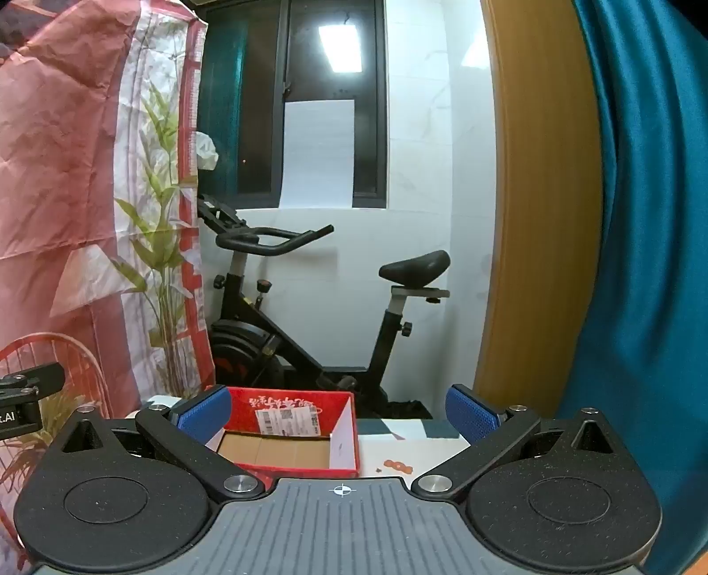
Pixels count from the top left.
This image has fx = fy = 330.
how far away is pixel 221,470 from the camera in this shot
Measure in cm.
Around 6.3 cm
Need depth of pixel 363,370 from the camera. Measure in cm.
Around 119.3 cm
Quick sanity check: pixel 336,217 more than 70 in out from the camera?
No
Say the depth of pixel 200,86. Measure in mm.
Around 1355 mm
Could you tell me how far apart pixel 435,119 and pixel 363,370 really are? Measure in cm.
Around 104.0 cm
